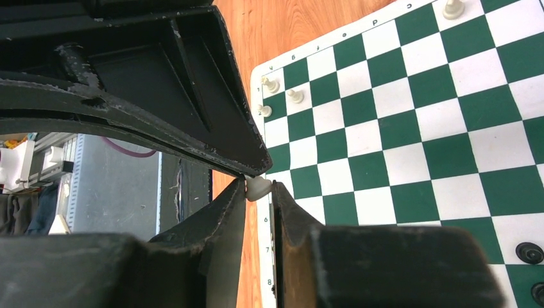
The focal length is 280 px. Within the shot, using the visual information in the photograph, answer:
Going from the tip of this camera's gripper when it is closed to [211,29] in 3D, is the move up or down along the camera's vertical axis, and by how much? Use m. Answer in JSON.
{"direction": "up", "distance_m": 0.075}

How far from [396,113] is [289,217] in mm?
241

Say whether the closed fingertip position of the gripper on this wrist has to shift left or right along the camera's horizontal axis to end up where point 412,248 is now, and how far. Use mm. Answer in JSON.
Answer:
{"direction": "right", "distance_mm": 23}

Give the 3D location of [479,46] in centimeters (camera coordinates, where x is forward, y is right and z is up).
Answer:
(25.6, 19.7, 9.9)

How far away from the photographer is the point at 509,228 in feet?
0.720

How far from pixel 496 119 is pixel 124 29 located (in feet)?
0.941

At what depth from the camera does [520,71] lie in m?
0.235

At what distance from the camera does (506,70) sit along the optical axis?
0.240m

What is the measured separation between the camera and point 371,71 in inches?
12.26

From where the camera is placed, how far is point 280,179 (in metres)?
0.352

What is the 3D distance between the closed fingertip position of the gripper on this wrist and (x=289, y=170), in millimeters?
201

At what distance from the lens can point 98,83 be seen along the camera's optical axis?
0.095m

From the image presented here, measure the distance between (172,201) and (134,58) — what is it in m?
0.388

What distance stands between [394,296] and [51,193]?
1037 mm

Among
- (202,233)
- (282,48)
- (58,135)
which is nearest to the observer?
(202,233)

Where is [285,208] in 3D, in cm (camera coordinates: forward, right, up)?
(9.9, 0.6, -2.0)

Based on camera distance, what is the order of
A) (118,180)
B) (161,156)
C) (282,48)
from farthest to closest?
(118,180) → (161,156) → (282,48)

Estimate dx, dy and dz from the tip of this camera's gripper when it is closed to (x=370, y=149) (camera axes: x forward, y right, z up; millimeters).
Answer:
(145, 114, 22)

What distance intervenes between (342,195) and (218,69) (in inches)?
8.50

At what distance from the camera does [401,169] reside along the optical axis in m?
0.273

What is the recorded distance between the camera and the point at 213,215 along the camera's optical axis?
0.093m

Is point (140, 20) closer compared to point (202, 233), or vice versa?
point (202, 233)

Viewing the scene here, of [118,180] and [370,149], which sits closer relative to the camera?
[370,149]

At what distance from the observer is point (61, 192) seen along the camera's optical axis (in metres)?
0.733

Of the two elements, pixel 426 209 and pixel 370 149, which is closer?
pixel 426 209

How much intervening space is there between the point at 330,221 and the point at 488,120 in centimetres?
17.5

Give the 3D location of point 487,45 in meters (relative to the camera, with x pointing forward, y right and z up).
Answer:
(0.252, 0.202, 0.099)
